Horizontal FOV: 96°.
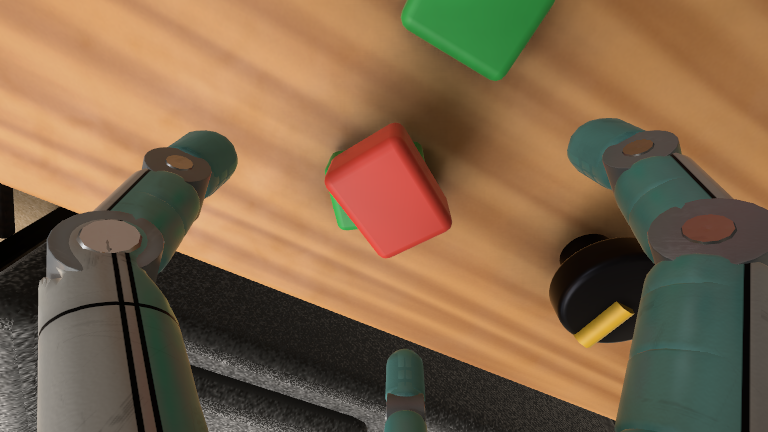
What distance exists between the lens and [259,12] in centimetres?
16.3

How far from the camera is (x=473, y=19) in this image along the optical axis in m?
0.14

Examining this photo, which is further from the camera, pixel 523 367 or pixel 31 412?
pixel 31 412

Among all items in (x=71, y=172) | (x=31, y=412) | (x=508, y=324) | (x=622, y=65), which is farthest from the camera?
(x=31, y=412)

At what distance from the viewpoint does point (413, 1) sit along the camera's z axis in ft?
0.45

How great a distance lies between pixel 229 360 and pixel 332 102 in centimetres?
87.8

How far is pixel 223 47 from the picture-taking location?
0.564 ft

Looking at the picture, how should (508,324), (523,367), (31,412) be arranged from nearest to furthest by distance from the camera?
(508,324)
(523,367)
(31,412)

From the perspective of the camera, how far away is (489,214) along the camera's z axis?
216mm

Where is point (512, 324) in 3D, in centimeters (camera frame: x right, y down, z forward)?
(9.8, 8.3, 26.6)

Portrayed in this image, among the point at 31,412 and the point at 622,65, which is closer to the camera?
the point at 622,65

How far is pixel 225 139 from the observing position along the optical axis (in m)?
0.12

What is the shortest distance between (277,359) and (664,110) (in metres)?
0.93

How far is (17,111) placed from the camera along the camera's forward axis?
19.2cm

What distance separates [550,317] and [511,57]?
19.7 centimetres

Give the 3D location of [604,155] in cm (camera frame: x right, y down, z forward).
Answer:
(6.0, -1.6, 9.4)

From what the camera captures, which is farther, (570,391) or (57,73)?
(570,391)

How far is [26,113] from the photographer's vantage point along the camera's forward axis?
0.19 m

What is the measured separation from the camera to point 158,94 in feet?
0.61

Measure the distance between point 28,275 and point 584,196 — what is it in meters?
1.06

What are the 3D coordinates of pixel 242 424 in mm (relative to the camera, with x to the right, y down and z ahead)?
(-368, 542, 900)

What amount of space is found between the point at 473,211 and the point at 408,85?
8.6cm

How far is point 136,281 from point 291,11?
5.82 inches
